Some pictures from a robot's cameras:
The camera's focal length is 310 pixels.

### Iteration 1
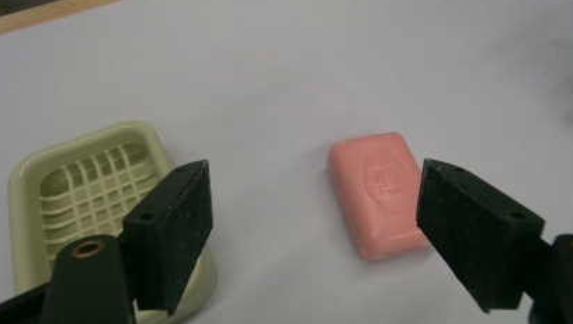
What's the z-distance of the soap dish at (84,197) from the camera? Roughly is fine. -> Around 0.19 m
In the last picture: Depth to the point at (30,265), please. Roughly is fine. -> Around 0.15 m

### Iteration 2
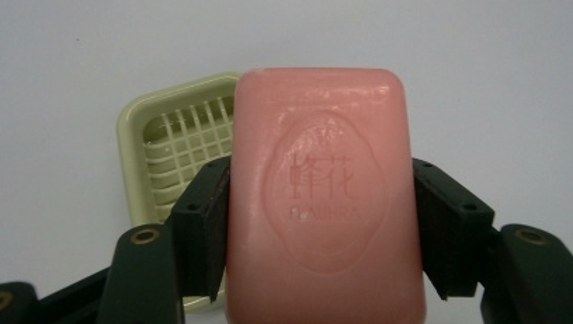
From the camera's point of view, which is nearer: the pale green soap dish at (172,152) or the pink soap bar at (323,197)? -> The pink soap bar
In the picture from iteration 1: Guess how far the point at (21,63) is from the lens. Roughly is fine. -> Around 0.26 m
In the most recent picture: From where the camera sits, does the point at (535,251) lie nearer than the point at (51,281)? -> Yes
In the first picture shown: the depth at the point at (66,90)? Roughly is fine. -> Around 0.25 m
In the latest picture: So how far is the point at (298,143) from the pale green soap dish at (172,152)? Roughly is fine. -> Around 0.12 m
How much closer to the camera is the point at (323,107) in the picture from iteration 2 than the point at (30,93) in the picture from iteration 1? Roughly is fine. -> 0.16 m
